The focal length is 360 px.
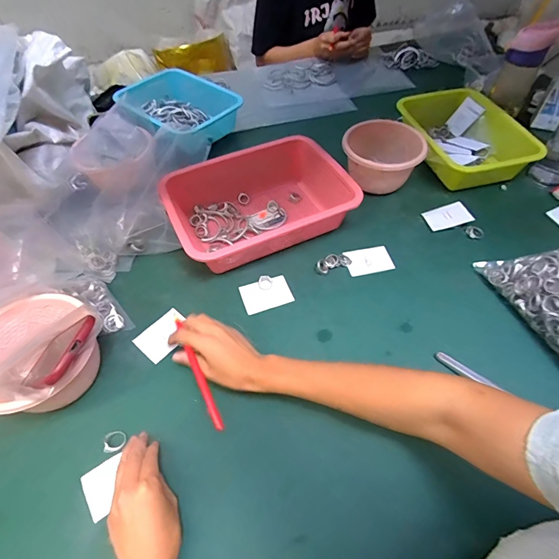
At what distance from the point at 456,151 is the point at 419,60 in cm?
51.6

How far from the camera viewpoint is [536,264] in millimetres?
511

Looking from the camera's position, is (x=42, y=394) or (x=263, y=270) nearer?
(x=42, y=394)

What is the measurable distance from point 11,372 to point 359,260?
524mm

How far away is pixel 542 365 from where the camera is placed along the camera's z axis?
1.582 feet

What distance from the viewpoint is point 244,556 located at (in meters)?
0.37

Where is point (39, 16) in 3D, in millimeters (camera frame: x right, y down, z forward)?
(-1180, -1293, 1749)

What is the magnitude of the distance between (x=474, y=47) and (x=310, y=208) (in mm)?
888

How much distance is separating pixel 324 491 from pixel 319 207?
1.563 ft

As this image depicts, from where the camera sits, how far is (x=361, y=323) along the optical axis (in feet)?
1.75

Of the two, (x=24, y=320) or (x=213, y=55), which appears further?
(x=213, y=55)

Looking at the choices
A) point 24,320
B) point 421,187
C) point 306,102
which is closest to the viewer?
point 24,320

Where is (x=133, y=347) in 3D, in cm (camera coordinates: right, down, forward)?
(-21.2, 9.8, 51.4)

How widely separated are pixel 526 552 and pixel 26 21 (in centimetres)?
251.1

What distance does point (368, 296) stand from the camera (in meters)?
0.56

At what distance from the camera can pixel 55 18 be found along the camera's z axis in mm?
1786

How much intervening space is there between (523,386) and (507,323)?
9.0 centimetres

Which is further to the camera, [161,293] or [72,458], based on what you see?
[161,293]

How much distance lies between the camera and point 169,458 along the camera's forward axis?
426mm

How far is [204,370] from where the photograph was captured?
0.44 metres

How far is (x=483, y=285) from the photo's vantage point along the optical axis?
0.57 metres

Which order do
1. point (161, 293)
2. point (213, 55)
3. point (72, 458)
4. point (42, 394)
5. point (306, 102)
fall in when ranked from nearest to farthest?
point (42, 394) → point (72, 458) → point (161, 293) → point (306, 102) → point (213, 55)

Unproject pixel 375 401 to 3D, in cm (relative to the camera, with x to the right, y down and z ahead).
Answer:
(9.9, 12.7, 36.9)
